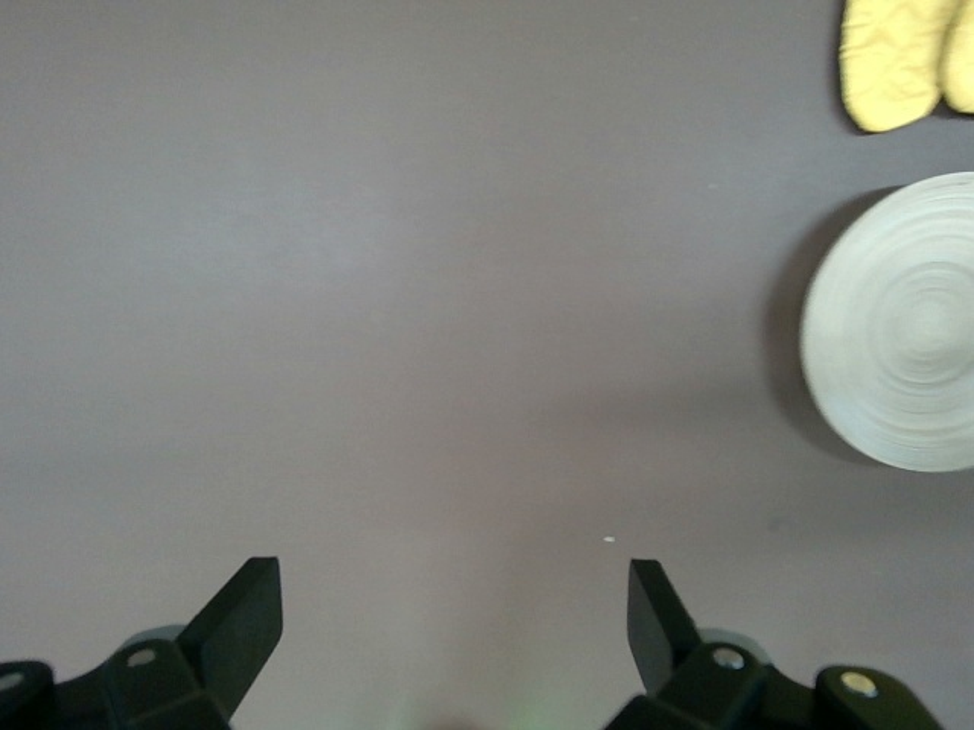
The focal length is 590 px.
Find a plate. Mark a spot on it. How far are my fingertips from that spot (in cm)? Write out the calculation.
Where the fingertips would meet: pixel (454, 594), depth ≈ 16.4 cm
Plate: pixel (901, 342), depth ≈ 61.7 cm
Ahead = object depth - fingertip depth = 61.7 - 16.4 = 45.3 cm
Right of the fingertips ≈ 44.3 cm
Down from the fingertips ≈ -9.3 cm
Total distance = √(ahead² + right² + down²) = √(45.3² + 44.3² + (-9.3)²) = 64.0 cm
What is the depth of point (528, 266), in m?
0.606
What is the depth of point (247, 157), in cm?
58.6
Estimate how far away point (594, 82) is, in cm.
57.8
